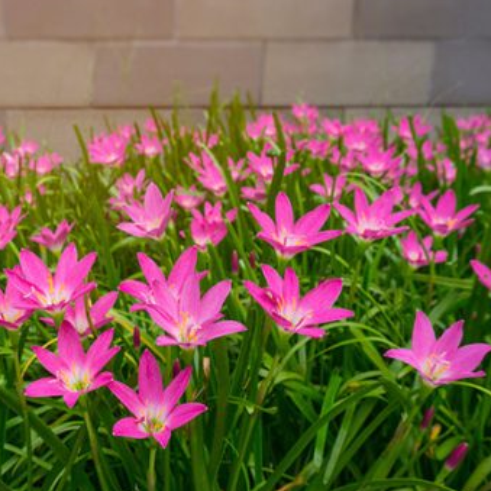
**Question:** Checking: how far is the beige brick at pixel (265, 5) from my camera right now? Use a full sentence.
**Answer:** In this image, the depth of the beige brick at pixel (265, 5) is roughly 1.23 m.

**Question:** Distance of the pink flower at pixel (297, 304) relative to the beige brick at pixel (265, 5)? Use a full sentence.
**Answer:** The pink flower at pixel (297, 304) lies at a distance from the beige brick at pixel (265, 5) of about 0.85 m.

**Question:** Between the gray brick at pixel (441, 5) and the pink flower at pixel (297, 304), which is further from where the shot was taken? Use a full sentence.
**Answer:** Between the pink flower at pixel (297, 304) and the gray brick at pixel (441, 5), the object deeper in the scene is the gray brick.

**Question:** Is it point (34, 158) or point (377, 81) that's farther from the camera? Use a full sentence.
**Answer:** Comparing point (34, 158) with point (377, 81), the object at greater depth is point (377, 81).

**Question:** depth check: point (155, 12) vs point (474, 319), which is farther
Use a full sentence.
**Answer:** Of point (155, 12) and point (474, 319), the more remote from the camera is point (155, 12).

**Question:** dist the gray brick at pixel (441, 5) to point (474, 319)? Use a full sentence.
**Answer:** As the crow flies, the gray brick at pixel (441, 5) to point (474, 319) is 0.84 m.

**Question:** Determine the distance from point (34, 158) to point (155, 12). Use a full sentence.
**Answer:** Measured in 3D, the distance from point (34, 158) to point (155, 12) is 0.48 m.

